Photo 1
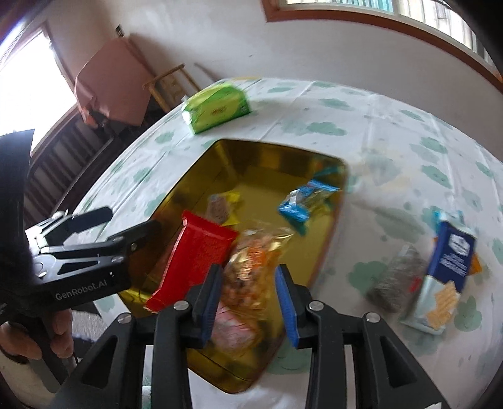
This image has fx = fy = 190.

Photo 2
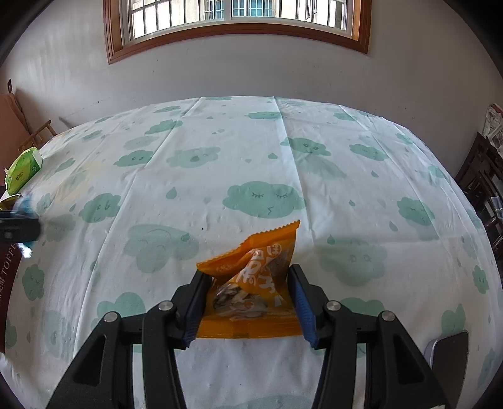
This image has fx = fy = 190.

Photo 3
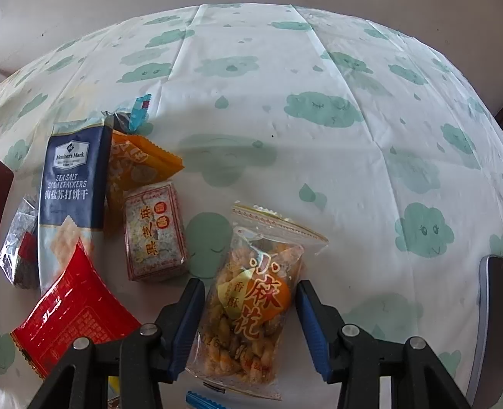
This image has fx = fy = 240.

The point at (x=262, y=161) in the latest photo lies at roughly 0.159m from the camera.
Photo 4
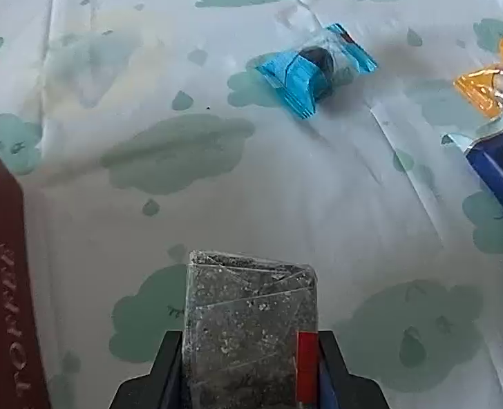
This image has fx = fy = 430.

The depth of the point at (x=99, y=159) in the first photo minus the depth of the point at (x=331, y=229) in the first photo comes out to 1.448m.
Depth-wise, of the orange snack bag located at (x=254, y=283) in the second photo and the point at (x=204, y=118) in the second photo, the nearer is the orange snack bag located at (x=254, y=283) in the second photo.
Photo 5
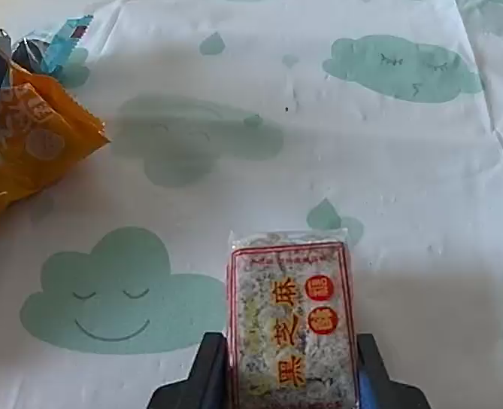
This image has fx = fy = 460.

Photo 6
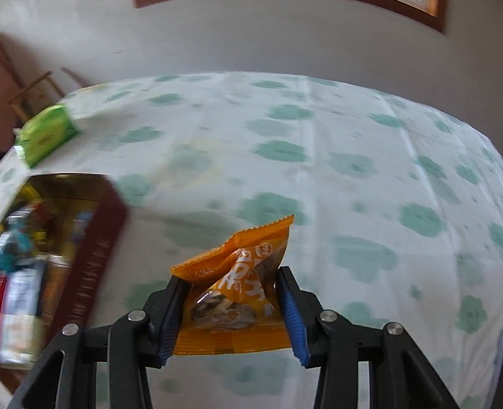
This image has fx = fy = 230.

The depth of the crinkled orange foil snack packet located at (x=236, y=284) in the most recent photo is 0.092m.
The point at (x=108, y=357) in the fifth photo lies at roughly 0.128m from the camera.
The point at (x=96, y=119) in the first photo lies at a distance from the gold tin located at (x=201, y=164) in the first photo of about 2.398m.
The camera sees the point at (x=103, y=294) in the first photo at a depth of 0.077m.
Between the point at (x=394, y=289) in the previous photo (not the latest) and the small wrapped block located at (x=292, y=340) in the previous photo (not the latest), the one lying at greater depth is the point at (x=394, y=289) in the previous photo (not the latest).
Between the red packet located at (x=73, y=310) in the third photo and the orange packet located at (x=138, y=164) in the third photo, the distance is 0.090m.
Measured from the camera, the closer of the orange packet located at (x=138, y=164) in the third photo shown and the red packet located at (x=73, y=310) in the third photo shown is the red packet.
